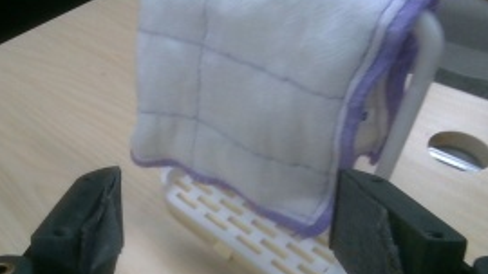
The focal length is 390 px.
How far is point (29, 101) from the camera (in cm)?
45.4
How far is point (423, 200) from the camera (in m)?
0.31
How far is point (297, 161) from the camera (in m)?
0.19
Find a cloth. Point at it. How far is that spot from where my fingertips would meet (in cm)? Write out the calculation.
Where the fingertips would meet: at (221, 197), depth: about 11.2 cm
Cloth: at (277, 47), depth: about 16.8 cm
Ahead = object depth - fingertip depth = 16.8 - 11.2 = 5.6 cm
Right of the fingertips: about 2.9 cm
Down from the fingertips: about -6.0 cm
Total distance = sqrt(ahead^2 + right^2 + down^2) = sqrt(5.6^2 + 2.9^2 + (-6.0)^2) = 8.7 cm
